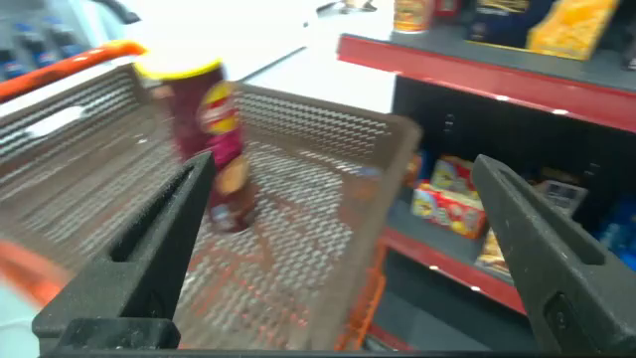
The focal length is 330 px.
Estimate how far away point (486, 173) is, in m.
0.114
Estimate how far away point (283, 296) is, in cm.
32.3
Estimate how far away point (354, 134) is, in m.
0.448
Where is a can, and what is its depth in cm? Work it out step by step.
Location: (404, 24)
Edges: (394, 16), (431, 16)
Span in pixels = 431 - 394 = 37 px
Actual span ≈ 5.7 cm
Depth = focal length × actual span / span in pixels = 330 × 5.7 / 37 = 50.8 cm
